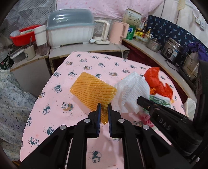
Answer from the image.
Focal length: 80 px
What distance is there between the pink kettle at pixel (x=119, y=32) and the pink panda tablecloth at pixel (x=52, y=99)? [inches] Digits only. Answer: 30
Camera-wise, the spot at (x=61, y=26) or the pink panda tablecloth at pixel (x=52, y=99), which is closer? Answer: pink panda tablecloth at pixel (x=52, y=99)
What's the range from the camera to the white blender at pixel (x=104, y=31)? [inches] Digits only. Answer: 22
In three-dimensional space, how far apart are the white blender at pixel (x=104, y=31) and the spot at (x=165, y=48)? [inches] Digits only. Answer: 27
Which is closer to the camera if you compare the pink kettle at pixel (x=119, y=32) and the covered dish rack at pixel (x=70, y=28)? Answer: covered dish rack
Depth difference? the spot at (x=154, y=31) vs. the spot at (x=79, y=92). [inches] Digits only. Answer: 27
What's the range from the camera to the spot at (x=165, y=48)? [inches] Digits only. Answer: 25
